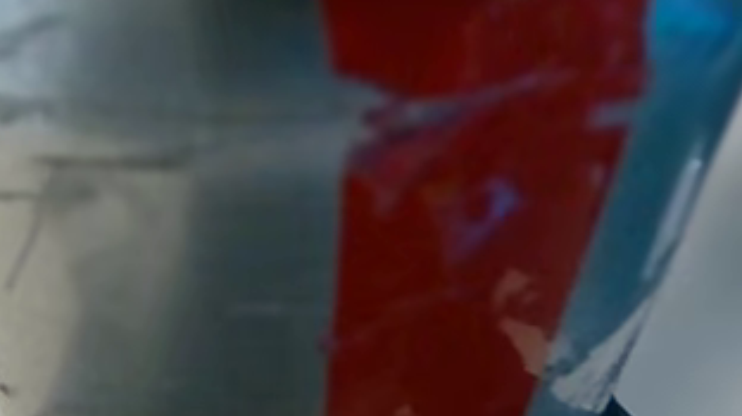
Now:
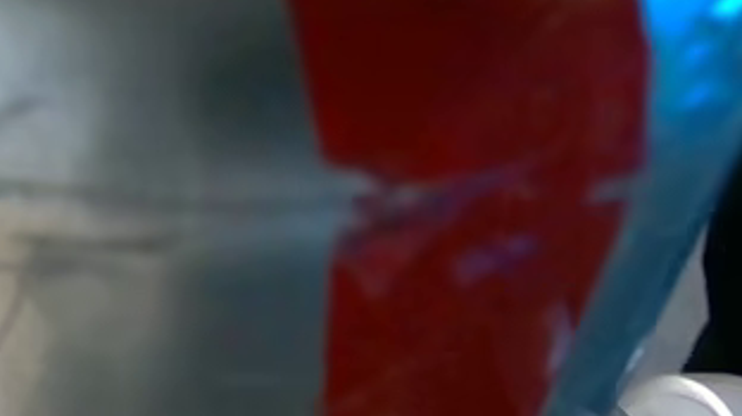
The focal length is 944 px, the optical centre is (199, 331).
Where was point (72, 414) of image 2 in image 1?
moved
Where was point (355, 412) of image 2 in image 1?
on the gripper
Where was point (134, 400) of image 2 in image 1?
moved
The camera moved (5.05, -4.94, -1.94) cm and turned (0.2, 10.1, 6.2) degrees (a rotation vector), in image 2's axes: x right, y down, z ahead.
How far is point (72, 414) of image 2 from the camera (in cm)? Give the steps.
In image 1: it moved, so can't triangulate
Estimated depth ~ 6.5 cm
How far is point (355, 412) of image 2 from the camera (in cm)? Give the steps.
In image 1: it moves with the camera, so can't triangulate
Estimated depth ~ 6.1 cm
